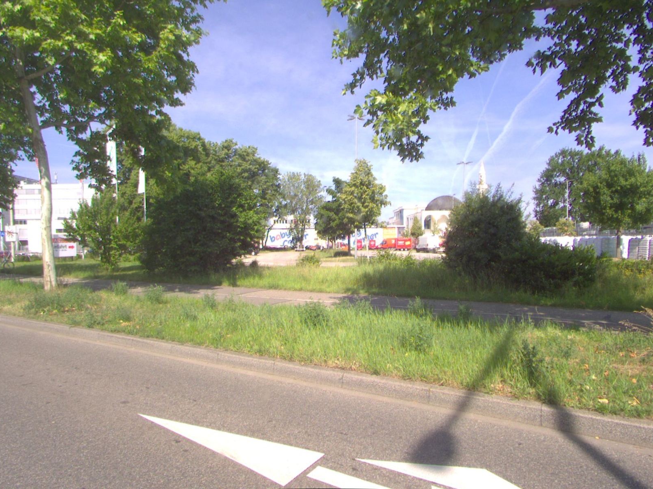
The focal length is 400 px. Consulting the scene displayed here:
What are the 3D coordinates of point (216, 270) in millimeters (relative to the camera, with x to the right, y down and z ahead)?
(-5342, 1214, 19499)

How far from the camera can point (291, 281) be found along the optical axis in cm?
1556

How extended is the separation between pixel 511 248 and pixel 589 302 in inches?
120

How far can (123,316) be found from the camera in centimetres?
805

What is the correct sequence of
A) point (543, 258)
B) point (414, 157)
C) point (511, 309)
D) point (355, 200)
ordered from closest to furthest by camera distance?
point (414, 157) < point (511, 309) < point (543, 258) < point (355, 200)

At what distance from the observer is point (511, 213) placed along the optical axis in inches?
510

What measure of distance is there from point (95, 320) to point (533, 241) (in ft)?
39.1

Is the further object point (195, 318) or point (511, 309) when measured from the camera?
point (511, 309)

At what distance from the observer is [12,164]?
21.7 metres

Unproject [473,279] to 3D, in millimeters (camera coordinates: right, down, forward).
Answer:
(4680, 1069, 12749)

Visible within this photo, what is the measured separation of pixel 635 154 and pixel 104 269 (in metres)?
35.2

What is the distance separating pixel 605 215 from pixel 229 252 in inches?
1039

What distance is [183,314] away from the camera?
8249mm

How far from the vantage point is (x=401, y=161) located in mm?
7037

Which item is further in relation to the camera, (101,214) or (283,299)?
(101,214)

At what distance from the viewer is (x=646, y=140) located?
7579mm

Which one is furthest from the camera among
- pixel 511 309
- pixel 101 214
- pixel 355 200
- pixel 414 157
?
pixel 101 214

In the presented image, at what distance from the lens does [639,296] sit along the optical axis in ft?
33.3

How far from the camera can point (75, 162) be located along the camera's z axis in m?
15.8

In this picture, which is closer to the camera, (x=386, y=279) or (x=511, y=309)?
(x=511, y=309)

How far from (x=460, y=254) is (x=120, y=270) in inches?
857

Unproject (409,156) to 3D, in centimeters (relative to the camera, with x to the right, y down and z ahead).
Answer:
(144, -147, 698)

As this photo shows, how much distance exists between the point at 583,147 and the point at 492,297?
517 cm
